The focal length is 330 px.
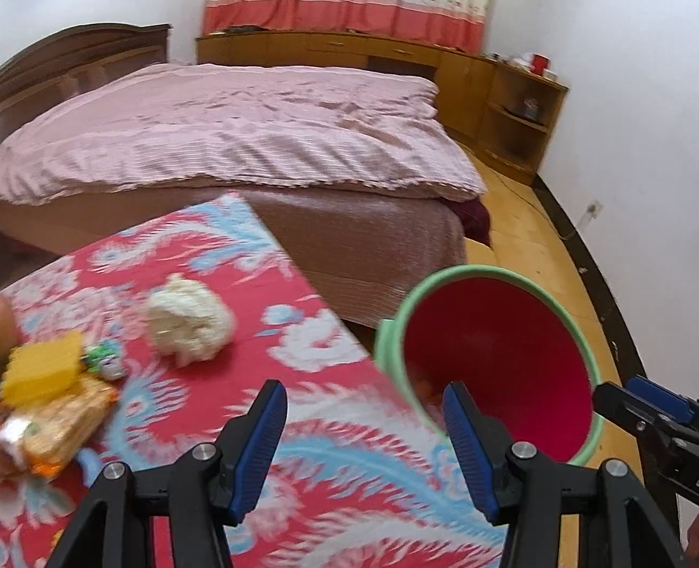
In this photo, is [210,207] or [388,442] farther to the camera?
[210,207]

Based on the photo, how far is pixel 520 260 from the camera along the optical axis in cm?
135.6

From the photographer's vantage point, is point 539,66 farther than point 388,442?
Yes

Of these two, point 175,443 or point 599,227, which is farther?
point 599,227

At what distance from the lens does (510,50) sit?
2187 mm

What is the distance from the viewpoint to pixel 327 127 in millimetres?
757

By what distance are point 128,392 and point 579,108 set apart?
7.479ft

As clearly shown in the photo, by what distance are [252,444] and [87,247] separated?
39.7 cm

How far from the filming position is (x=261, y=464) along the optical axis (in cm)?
8.3

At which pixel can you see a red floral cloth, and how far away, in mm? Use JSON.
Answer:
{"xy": [319, 511], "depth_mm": 162}

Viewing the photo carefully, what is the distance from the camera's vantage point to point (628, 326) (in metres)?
0.94

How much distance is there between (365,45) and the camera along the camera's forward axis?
2.30 metres

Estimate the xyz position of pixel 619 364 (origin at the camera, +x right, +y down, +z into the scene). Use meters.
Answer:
(1.038, 0.296, 0.935)

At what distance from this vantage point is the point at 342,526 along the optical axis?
155mm

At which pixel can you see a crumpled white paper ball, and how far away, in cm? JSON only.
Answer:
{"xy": [191, 320], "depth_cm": 21.3}

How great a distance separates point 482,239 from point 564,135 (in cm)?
159.8

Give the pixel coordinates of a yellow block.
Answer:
(43,368)

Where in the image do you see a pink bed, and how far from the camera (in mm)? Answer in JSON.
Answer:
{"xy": [233, 129], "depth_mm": 739}

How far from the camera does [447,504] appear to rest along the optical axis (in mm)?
167

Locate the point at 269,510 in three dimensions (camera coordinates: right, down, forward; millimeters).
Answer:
(-50, 133, 159)

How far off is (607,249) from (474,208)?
3.298ft
